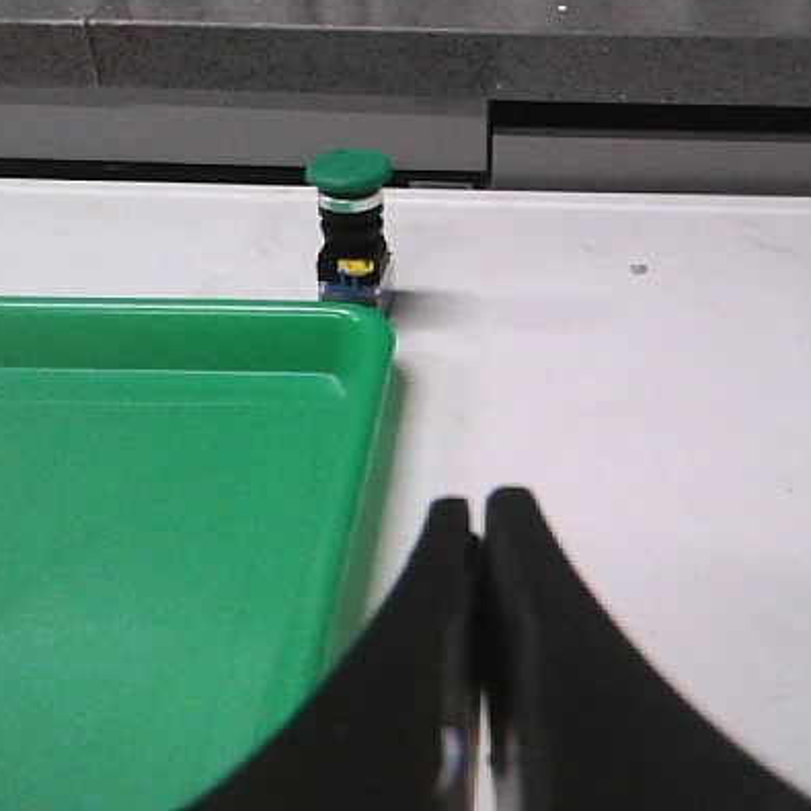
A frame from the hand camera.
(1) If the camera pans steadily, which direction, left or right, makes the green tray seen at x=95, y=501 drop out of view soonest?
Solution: right
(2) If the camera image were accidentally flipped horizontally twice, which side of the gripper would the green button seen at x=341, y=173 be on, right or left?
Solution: left
